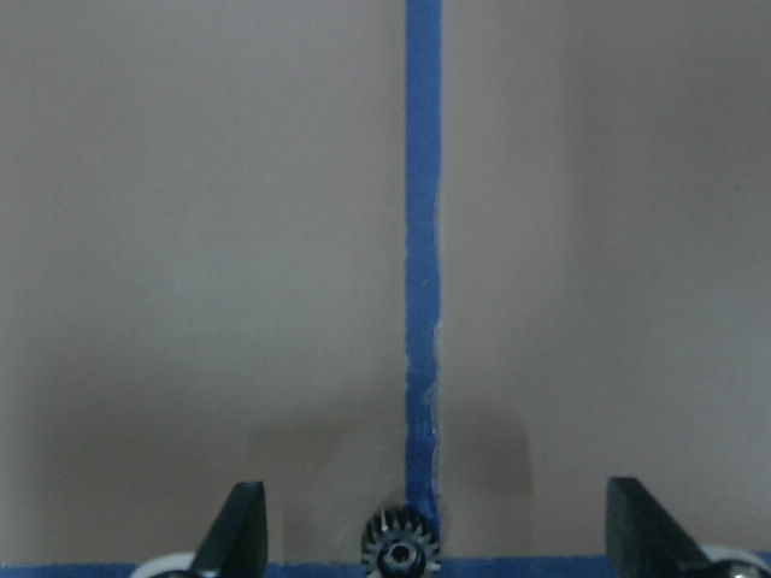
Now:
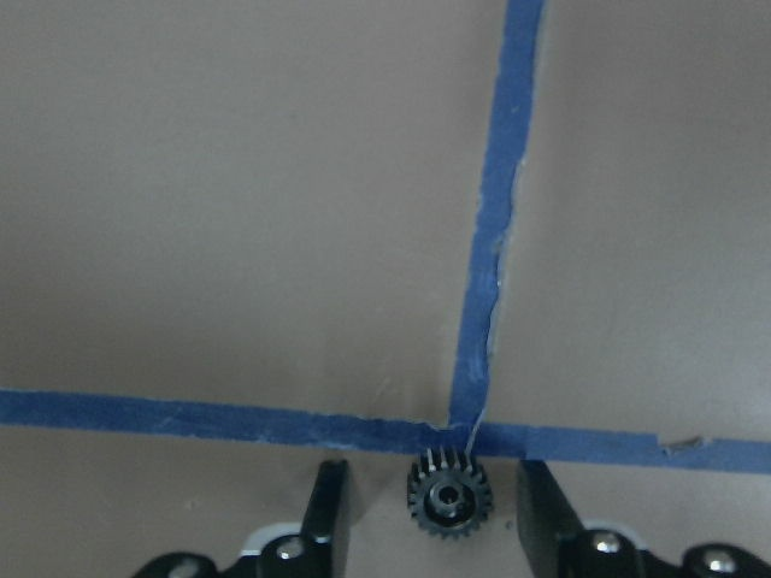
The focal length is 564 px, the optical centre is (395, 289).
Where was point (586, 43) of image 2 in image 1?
[481, 218]
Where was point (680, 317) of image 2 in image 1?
[614, 439]
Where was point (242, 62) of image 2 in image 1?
[194, 268]
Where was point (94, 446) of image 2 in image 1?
out of view
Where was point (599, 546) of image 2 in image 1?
on the gripper
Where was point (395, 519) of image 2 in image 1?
out of view
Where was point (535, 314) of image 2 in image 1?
[477, 451]
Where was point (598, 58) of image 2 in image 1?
[494, 228]
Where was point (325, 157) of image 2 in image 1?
[271, 335]
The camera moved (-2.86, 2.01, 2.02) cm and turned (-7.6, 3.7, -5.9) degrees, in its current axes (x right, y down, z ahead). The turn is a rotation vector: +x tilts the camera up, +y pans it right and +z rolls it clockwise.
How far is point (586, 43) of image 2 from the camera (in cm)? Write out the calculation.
In image 1: (481, 218)
Lens distortion: small
Without the rotation = (481, 218) rotated by (7.6, -3.7, 5.9) degrees = (457, 149)
Parallax in x = 457 - 586 = -129 px
Pixels from centre = 457 - 395 = 62 px
Depth = (focal length * move right - pixels from centre * move ahead) / parallax = (564 * (-2.86) - 62 * 2.02) / (-129) = (-1613.04 - 125.24) / (-129) = -1738.28 / (-129) = 13.5 cm
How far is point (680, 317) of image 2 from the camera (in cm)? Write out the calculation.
In image 1: (614, 439)
Lens distortion: small
Without the rotation = (614, 439) rotated by (7.6, -3.7, 5.9) degrees = (556, 378)
Parallax in x = 556 - 680 = -124 px
Pixels from centre = 556 - 395 = 161 px
Depth = (focal length * move right - pixels from centre * move ahead) / parallax = (564 * (-2.86) - 161 * 2.02) / (-124) = (-1613.04 - 325.22) / (-124) = -1938.26 / (-124) = 15.6 cm
